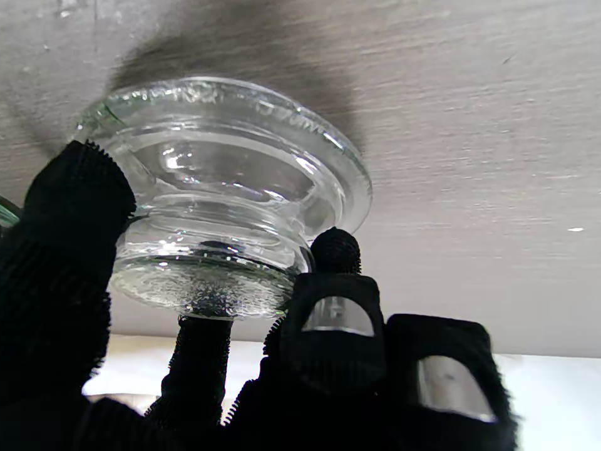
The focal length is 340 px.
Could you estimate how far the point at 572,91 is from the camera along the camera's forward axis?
0.091 meters

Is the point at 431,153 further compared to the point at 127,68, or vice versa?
the point at 431,153

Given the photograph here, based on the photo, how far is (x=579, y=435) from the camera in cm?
32.9

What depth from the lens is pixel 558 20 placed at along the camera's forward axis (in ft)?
0.248

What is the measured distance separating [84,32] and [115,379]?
421mm

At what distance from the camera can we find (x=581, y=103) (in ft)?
0.308

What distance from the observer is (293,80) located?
0.088m

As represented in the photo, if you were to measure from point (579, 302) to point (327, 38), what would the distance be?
9.14 inches

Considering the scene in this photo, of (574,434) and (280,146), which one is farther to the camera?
(574,434)

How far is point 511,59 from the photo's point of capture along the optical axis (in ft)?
0.274

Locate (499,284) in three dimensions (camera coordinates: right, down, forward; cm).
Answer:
(10.9, 3.3, 20.5)

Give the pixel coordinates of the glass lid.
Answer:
[230,193]

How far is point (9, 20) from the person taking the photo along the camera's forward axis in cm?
7.1

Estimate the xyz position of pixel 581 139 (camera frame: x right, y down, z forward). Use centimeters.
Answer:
(7.6, -2.3, 10.5)

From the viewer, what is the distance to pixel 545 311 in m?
0.244

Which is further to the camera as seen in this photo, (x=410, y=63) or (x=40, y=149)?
(x=40, y=149)

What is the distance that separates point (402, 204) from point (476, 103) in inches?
1.90

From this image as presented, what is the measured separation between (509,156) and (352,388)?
0.285 feet
